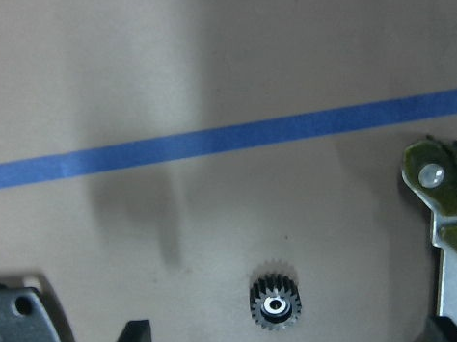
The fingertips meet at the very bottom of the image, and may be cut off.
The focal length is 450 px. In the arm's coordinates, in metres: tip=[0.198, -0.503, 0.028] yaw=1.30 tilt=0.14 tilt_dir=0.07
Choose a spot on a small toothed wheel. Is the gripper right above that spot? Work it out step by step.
Small toothed wheel: at (274, 296)
Spot straight below the gripper: (277, 287)
Gap right in the image ≈ -0.001 m
Gap up in the image ≈ -0.003 m
Image right, in the arm's axes = (cos(yaw), sin(yaw)) = (cos(1.30), sin(1.30)) = (0.267, 0.964)
Image up, in the arm's axes = (-sin(yaw), cos(yaw)) = (-0.964, 0.267)
Move = gap right × image right + gap up × image up = -0.001 × (0.267, 0.964) + (-0.003) × (-0.964, 0.267) = (0.003, -0.002) m
New position = tip + move = (0.198, -0.503) + (0.003, -0.002) = (0.201, -0.505) m
Length of the move = √(0.003² + (-0.002)²) = 0.004 m
Lined up (within 0.02 m)? 0.004 < 0.02, so yes
